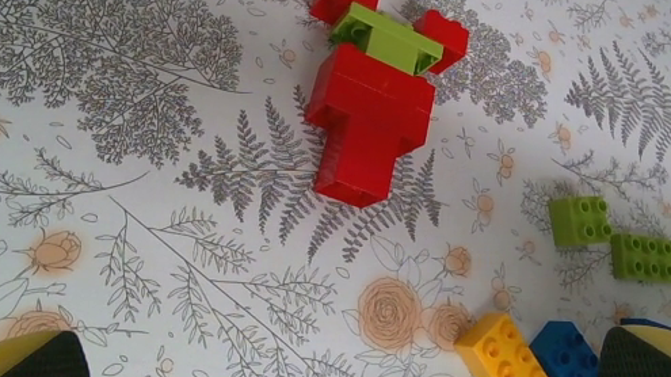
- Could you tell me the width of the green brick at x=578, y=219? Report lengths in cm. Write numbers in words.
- four centimetres
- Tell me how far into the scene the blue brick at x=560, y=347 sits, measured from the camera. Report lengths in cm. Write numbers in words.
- thirty-two centimetres
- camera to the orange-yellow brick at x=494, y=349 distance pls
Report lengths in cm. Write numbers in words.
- thirty centimetres
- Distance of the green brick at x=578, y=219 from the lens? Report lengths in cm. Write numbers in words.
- thirty-five centimetres
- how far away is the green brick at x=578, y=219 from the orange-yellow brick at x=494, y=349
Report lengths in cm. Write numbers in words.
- eleven centimetres
